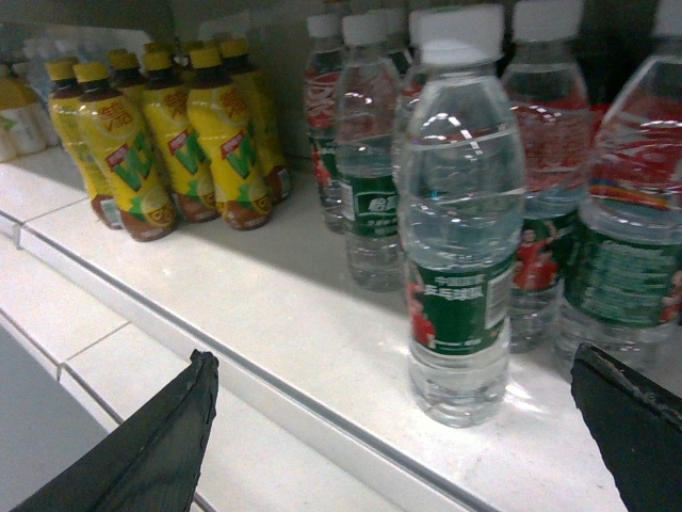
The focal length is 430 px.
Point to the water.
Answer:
[458, 213]

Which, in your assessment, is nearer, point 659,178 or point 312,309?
point 659,178

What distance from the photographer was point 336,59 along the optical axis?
0.41 meters

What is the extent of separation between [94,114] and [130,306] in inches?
8.16

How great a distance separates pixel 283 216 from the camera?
1.811 feet

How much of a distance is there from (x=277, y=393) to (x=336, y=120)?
0.22 metres

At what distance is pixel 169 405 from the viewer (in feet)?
0.26

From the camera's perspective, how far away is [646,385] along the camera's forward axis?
0.08 meters

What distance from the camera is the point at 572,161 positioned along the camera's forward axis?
231 mm

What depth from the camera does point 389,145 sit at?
1.051 ft

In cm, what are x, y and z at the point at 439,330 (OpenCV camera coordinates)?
(4.6, 3.3, 22.2)

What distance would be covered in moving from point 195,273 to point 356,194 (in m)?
0.22

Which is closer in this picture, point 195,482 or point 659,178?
point 195,482

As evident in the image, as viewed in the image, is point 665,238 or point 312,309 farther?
point 312,309

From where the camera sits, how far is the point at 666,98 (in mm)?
193

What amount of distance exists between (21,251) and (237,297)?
1.370 feet

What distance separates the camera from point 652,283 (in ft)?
0.73

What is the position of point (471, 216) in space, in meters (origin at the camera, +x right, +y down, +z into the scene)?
(0.054, -0.022, 0.189)
